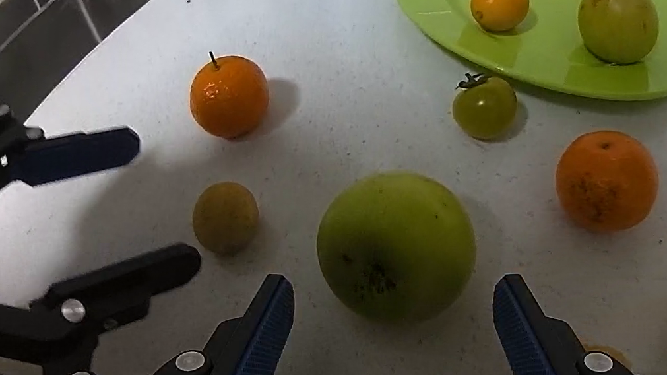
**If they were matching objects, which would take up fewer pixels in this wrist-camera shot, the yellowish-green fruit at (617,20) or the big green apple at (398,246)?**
the yellowish-green fruit

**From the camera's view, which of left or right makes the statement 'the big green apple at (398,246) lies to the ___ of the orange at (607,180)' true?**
left

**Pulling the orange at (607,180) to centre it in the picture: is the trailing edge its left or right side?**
right

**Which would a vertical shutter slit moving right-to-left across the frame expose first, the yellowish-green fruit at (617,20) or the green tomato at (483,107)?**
the yellowish-green fruit

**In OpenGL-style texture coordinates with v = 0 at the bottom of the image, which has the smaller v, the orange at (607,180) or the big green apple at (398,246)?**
the big green apple

